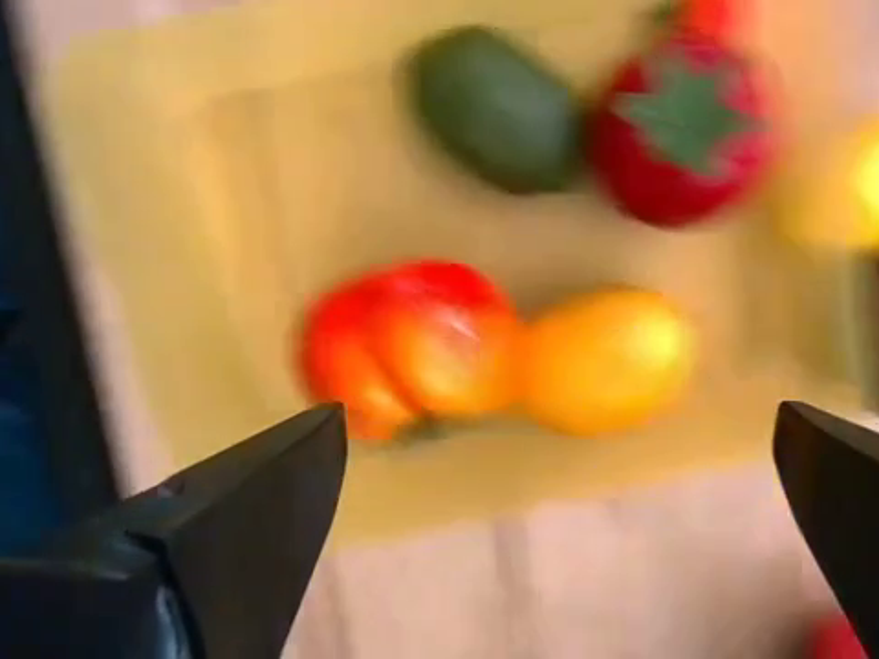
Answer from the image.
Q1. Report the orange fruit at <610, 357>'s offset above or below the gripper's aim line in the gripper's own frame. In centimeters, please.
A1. down: 3.2

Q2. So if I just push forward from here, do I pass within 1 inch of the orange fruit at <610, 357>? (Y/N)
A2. N

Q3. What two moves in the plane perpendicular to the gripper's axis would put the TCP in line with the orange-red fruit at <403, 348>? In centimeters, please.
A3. left: 4.6 / down: 2.1

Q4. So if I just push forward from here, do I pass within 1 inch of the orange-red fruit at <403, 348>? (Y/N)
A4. N

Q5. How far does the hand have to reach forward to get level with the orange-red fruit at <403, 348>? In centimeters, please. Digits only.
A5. 9.1

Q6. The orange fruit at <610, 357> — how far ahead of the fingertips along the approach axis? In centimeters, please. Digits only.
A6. 10.9

